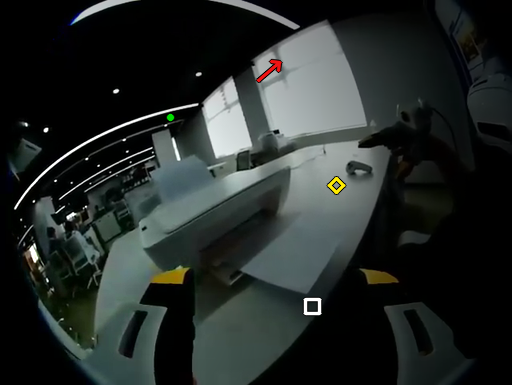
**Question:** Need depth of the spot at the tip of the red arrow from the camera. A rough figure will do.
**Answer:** 2284 millimetres

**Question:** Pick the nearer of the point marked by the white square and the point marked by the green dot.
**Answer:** the point marked by the white square

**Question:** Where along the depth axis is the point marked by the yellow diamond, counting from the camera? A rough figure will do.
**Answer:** 646 millimetres

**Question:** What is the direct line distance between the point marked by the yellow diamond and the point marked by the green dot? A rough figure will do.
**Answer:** 5901 millimetres

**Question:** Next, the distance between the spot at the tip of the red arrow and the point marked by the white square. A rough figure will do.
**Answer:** 3206 millimetres

